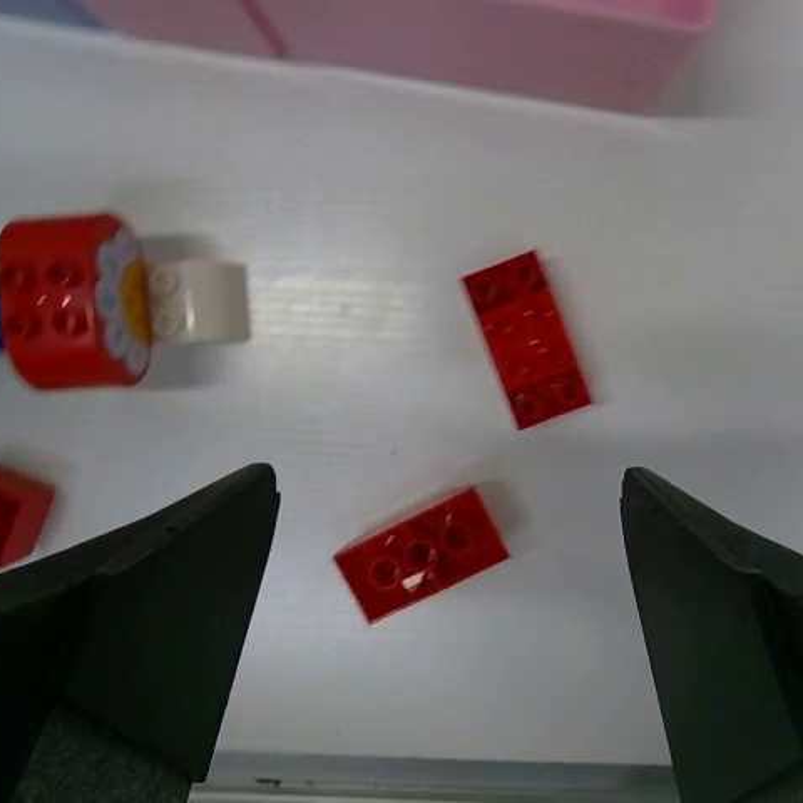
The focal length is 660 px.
What is the distance between the camera and the wider pink bin at (608, 54)? Answer: About 21.2 centimetres.
What's the lateral misalignment of the wider pink bin at (608, 54) relative to the jaws? Answer: 4.9 centimetres right to line up with the wider pink bin at (608, 54).
